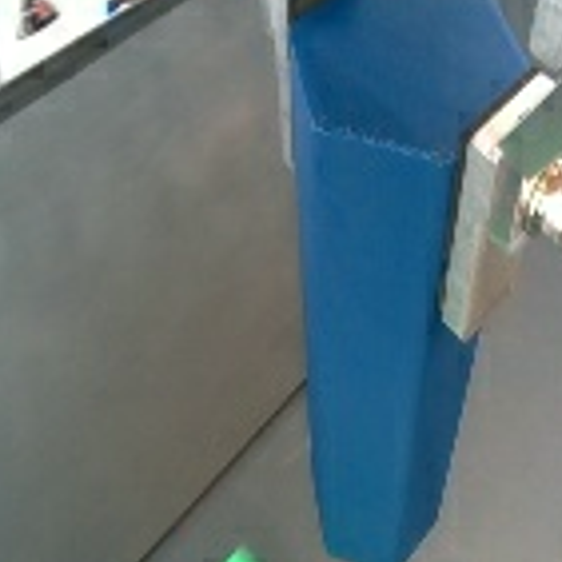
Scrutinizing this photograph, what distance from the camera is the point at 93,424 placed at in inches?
15.23

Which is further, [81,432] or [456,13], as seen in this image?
[81,432]

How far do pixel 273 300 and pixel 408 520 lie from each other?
25.9 centimetres

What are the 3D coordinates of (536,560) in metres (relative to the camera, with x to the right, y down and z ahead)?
(0.163, 0.134, 0.375)

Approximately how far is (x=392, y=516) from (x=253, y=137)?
0.954 ft

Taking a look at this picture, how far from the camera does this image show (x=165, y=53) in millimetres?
419

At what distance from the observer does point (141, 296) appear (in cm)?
40.4

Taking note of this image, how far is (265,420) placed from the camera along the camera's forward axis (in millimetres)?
438

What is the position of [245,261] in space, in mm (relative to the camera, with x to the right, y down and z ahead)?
(-23, -10, 436)

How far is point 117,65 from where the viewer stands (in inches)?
15.96

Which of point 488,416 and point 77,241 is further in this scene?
point 488,416

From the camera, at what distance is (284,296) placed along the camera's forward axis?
449 millimetres

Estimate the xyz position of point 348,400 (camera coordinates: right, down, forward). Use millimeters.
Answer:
(19, 24, 167)

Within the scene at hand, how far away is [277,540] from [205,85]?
0.230 m

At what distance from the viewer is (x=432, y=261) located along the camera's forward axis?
0.129m

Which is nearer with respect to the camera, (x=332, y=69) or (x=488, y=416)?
(x=332, y=69)

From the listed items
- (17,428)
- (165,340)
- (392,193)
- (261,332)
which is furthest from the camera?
(261,332)

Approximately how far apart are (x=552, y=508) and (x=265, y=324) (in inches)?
8.52

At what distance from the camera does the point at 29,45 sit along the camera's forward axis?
53.1 cm

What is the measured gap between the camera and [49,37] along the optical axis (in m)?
0.536

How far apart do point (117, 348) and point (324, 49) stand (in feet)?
0.960

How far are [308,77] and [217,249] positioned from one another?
30.3 cm

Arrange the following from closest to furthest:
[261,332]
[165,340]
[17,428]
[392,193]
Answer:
[392,193] < [17,428] < [165,340] < [261,332]
